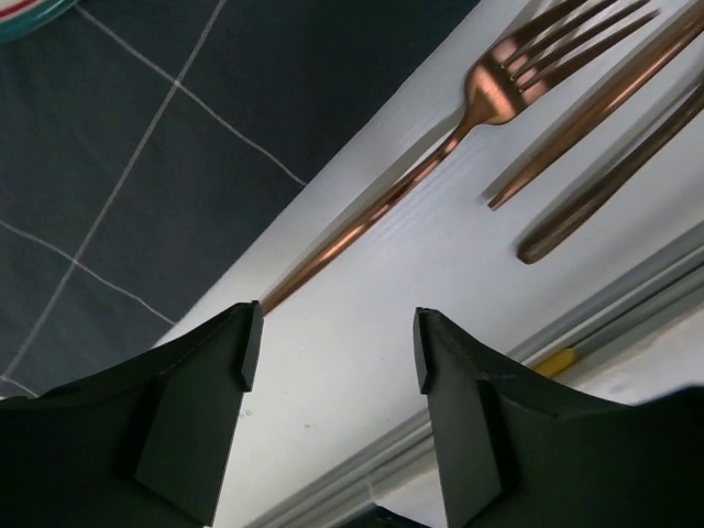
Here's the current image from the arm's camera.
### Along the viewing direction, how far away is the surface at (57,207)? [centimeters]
Approximately 17.6 cm

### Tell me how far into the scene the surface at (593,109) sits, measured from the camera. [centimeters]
Approximately 16.5 cm

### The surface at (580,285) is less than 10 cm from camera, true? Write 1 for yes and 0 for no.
0

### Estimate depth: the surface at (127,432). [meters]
Approximately 0.071 m

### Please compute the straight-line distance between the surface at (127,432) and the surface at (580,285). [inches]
Approximately 8.5 in

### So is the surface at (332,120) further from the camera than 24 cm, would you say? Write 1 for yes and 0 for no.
0

